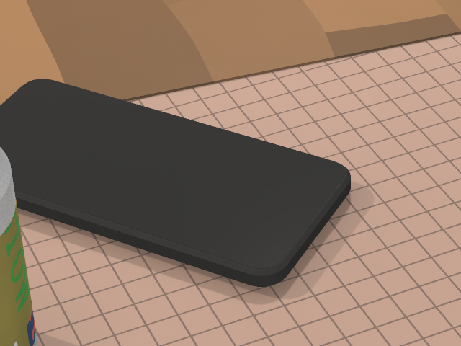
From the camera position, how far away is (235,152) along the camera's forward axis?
567 mm

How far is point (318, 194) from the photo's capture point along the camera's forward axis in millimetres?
545

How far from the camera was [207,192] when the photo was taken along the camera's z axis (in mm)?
547

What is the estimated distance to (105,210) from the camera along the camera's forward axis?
541mm

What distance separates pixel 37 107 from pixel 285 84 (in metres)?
0.104

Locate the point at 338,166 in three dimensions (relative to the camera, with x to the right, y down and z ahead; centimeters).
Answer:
(4.0, -0.2, 55.8)

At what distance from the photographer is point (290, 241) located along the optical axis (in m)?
0.524

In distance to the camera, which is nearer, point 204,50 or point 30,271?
point 30,271

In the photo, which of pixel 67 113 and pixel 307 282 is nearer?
pixel 307 282

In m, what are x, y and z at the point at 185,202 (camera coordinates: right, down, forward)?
(-0.016, 0.011, 0.543)

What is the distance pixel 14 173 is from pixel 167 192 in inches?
2.36

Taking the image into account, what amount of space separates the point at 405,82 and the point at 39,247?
174mm

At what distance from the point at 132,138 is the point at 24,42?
10.0cm

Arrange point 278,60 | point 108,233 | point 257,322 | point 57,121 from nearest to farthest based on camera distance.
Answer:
point 257,322, point 108,233, point 57,121, point 278,60

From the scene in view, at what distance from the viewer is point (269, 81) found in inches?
24.45

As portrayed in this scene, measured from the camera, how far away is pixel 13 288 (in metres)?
0.454

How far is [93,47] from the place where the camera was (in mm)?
644
